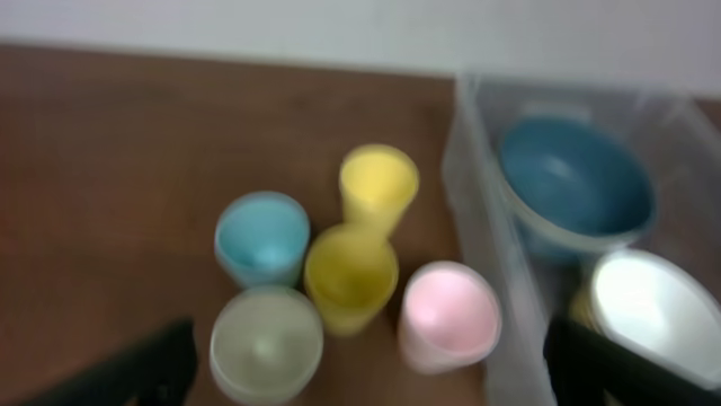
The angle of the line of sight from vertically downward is 36°.
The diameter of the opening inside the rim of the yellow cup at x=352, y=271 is 7 centimetres.
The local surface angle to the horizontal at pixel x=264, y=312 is 81°.
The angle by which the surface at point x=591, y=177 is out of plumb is 22°.
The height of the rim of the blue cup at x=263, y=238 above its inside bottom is 7 centimetres.
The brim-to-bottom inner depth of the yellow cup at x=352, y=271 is 8 centimetres.
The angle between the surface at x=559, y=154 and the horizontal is 73°.
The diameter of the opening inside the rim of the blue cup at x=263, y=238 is 7 centimetres.
